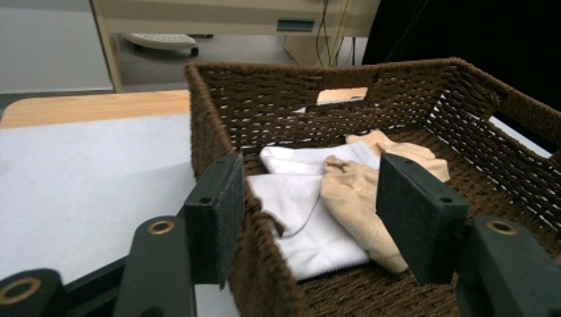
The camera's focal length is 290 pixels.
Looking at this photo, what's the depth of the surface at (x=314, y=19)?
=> 1.577 metres
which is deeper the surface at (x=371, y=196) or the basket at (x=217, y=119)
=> the surface at (x=371, y=196)
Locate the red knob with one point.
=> I don't see any red knob in this image.
